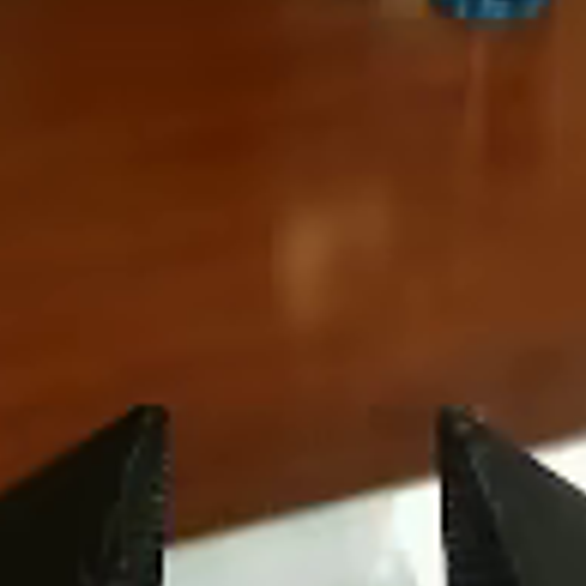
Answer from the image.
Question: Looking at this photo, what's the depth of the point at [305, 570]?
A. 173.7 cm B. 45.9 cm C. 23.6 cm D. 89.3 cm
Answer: D. 89.3 cm

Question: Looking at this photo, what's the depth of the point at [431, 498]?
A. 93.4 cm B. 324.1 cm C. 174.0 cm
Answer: A. 93.4 cm

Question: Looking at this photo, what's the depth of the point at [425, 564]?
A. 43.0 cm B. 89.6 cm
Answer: B. 89.6 cm

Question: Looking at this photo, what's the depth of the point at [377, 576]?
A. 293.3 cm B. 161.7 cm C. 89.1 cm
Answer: C. 89.1 cm

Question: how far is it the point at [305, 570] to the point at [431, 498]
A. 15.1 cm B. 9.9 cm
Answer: B. 9.9 cm

